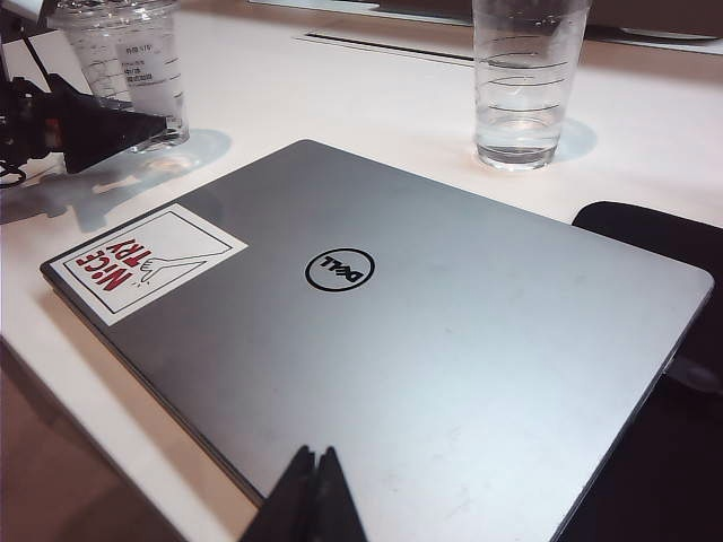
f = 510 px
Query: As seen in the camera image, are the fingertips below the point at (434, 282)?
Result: Yes.
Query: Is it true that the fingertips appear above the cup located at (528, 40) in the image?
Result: No.
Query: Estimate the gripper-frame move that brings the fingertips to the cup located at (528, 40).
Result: 110 mm right / 32 mm up / 319 mm forward.
